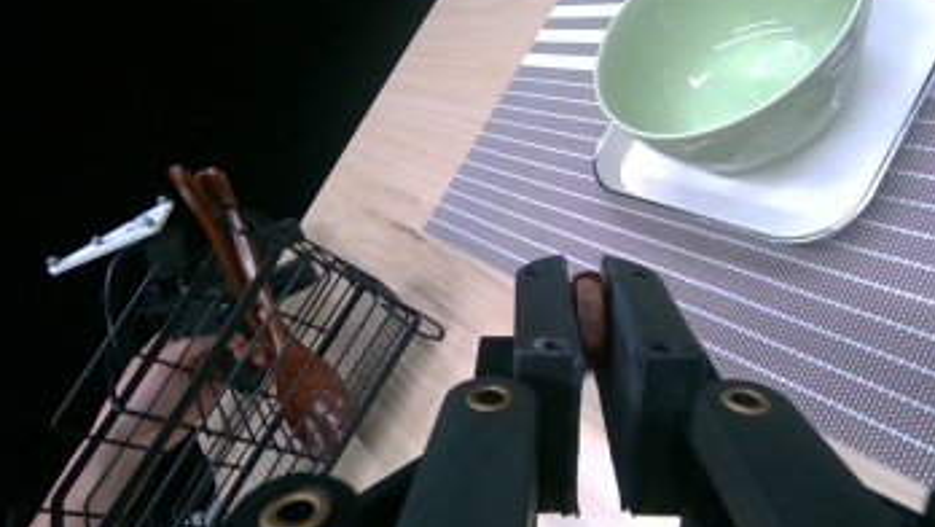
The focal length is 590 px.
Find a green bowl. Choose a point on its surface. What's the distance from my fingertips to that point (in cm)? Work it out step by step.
Where the fingertips would meet: at (569, 294), depth ~ 11.2 cm
Green bowl: at (734, 33), depth ~ 30.8 cm
Ahead = object depth - fingertip depth = 30.8 - 11.2 = 19.6 cm
Right of the fingertips ~ 10.3 cm
Down from the fingertips ~ -12.6 cm
Total distance = sqrt(ahead**2 + right**2 + down**2) = sqrt(19.6**2 + 10.3**2 + (-12.6)**2) = 25.5 cm
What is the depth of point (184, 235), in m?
0.458
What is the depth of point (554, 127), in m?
0.407
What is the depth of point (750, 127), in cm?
23.1
